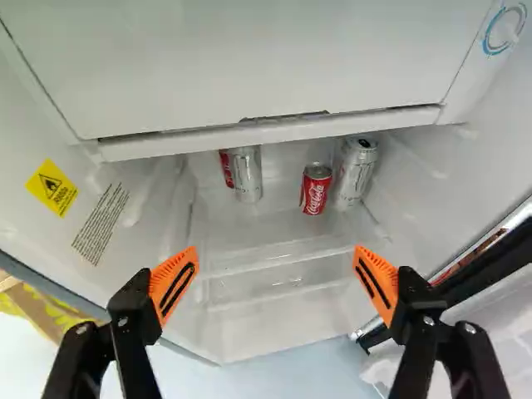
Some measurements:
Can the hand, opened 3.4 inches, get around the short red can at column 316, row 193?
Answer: Yes.
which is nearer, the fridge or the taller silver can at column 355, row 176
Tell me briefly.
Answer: The fridge, by the look of it.
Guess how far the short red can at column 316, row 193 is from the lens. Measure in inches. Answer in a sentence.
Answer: I'd estimate 15.1 inches.
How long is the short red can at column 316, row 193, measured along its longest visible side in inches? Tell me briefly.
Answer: Probably 4.3 inches.
